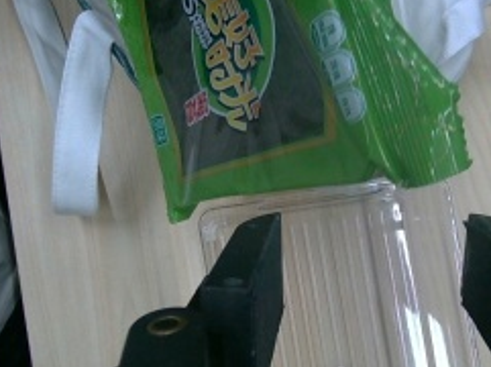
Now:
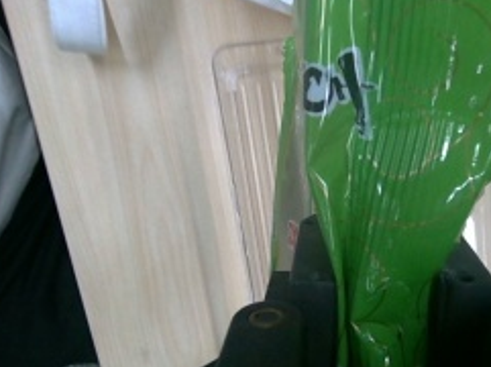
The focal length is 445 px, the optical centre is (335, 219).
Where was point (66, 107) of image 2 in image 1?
[52, 262]
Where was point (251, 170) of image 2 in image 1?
hidden
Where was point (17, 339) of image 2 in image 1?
out of view
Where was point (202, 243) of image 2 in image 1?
out of view
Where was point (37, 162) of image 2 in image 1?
[12, 314]
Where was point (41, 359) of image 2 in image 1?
out of view
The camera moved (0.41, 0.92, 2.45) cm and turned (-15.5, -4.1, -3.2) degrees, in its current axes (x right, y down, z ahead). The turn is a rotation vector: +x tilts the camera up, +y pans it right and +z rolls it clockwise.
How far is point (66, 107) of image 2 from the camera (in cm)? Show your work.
Same point in image 1: (52, 262)
Lens distortion: small
Corrected for the turn = (52, 262) rotated by (15.5, 4.1, 3.2) degrees = (93, 127)
Shift in x = 93 - 66 = 27 px
Pixels from centre = 93 - 335 = -242 px
Depth = (focal length * move right - pixels from centre * move ahead) / shift = (445 * 0.41 - (-242) * 2.45) / 27 = (182.45 - (-592.9)) / 27 = 775.35 / 27 = 28.7 cm
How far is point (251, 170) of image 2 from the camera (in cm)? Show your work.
Same point in image 1: hidden, so can't triangulate
Depth: about 30.9 cm
